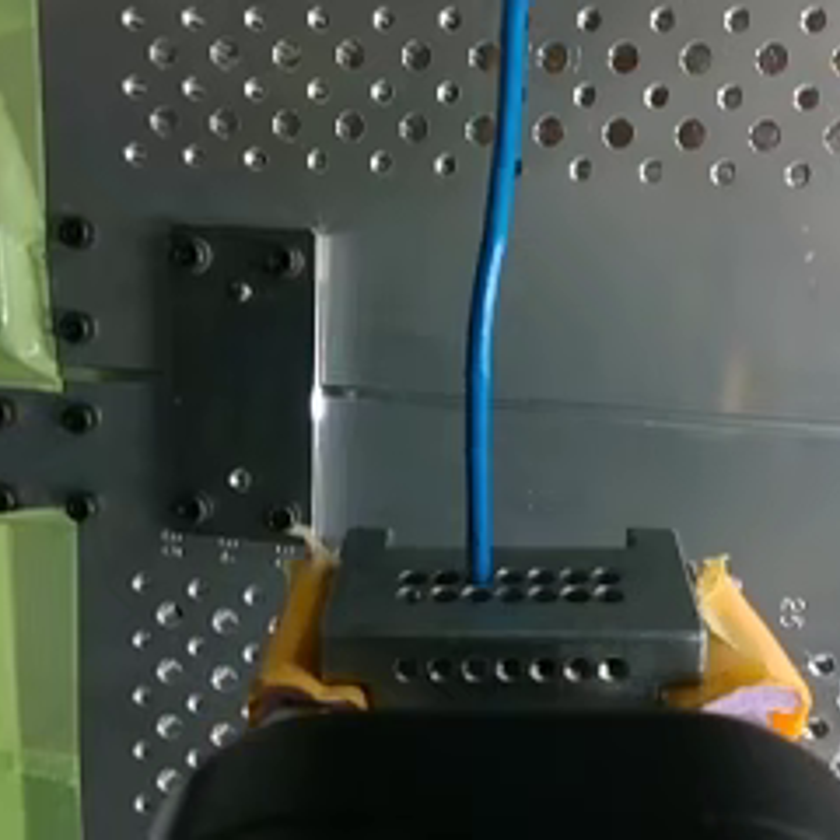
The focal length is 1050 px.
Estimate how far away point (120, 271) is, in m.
0.338
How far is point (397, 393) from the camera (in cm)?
32.6
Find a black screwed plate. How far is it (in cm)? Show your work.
Location: (239, 376)
Edge pixels: (236, 229), (236, 533)
Apparent span = 533 - 229 = 304 px
Actual span ≈ 9.6 cm
Depth = focal length * actual span / apparent span = 1050 * 9.6 / 304 = 33.2 cm
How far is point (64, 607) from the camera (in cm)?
36.4
